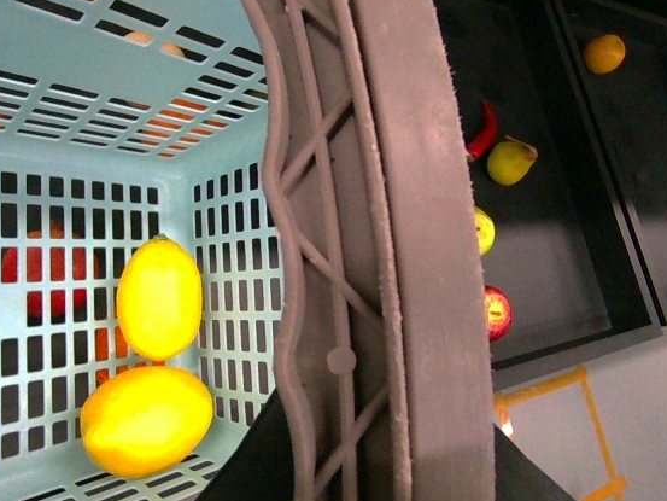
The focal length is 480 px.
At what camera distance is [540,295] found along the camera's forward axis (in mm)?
820

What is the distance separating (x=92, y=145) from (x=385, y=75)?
0.296 m

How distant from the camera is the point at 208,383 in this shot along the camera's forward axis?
350 millimetres

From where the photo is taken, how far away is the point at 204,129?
29.5cm

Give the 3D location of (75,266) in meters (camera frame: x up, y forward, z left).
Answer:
(-0.010, 0.308, 0.170)

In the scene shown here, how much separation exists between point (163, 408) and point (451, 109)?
0.858ft

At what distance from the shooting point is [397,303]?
0.065 meters

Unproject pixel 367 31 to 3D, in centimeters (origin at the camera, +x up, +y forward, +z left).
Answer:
(3.1, 6.7, -0.5)

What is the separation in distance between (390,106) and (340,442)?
0.047 meters

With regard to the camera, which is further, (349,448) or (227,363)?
(227,363)

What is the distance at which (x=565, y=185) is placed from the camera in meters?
0.949

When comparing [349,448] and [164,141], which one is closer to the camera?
[349,448]

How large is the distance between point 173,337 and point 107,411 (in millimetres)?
56

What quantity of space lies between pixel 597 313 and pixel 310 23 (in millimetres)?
954

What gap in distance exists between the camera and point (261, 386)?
0.312 metres

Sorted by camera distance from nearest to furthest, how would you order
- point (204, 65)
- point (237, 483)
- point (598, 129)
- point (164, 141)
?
point (237, 483) < point (204, 65) < point (164, 141) < point (598, 129)

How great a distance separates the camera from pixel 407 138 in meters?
0.067

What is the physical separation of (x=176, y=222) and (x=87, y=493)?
0.180 m

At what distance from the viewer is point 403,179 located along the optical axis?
0.066m

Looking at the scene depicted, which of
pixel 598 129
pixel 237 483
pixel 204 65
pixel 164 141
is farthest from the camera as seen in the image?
pixel 598 129

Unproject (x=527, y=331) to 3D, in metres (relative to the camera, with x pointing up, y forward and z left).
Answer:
(-0.129, 0.778, -0.309)

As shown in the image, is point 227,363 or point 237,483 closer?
point 237,483

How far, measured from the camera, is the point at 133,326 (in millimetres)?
296
